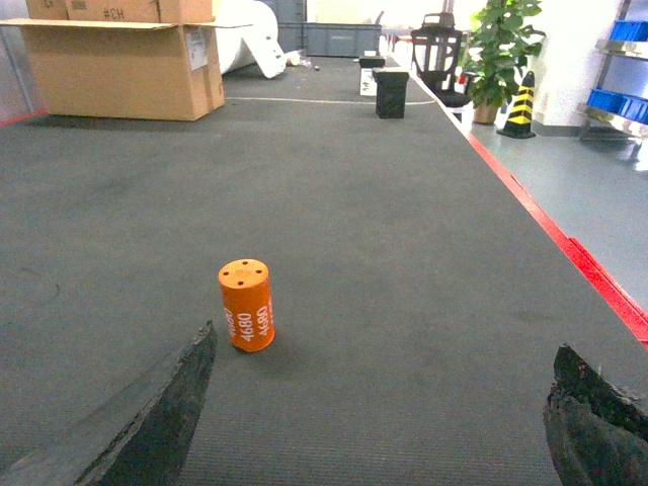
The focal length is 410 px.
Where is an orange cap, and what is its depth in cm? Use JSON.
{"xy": [246, 305], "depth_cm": 36.0}
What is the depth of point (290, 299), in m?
0.463
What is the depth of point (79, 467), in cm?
6.1
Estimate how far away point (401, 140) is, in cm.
104.7
